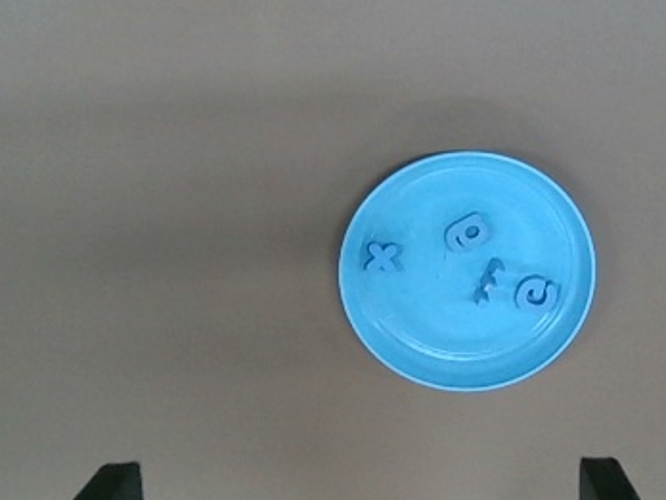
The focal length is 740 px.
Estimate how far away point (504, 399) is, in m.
0.626
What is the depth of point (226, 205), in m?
0.588
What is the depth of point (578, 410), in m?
0.626
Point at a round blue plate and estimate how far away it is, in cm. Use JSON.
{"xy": [467, 265], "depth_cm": 59.1}
